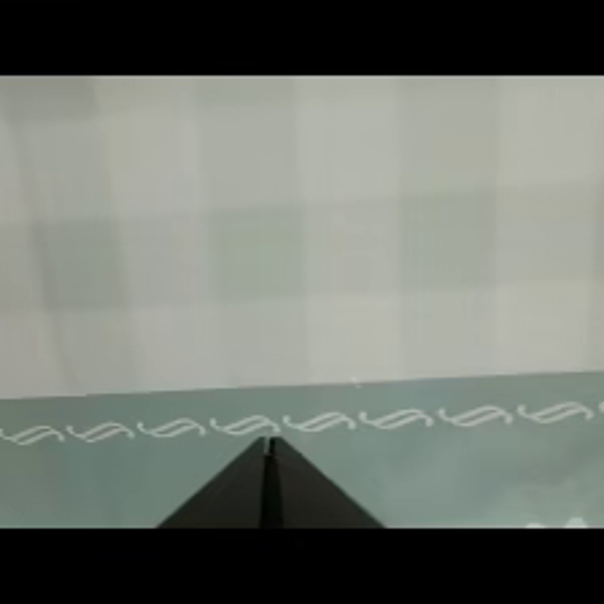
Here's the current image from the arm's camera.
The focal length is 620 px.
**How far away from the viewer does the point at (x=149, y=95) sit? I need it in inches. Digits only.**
10.0

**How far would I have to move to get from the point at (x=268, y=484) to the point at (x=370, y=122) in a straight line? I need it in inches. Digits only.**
6.2

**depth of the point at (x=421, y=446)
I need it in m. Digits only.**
0.299

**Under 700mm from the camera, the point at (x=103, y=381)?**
Yes.

